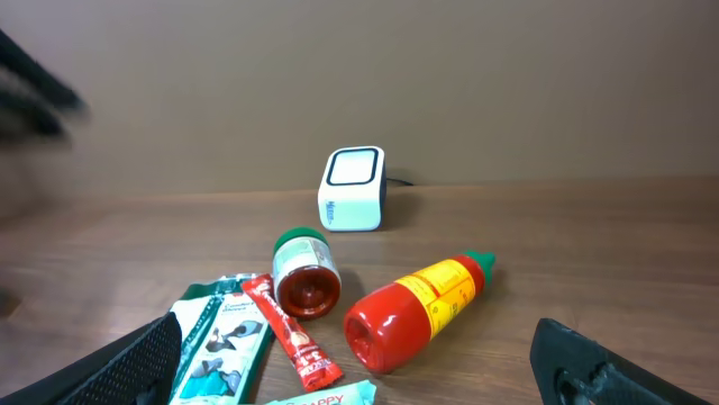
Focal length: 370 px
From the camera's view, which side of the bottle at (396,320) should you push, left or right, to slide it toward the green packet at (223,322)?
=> right
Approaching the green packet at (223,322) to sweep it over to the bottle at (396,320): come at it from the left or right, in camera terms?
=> left
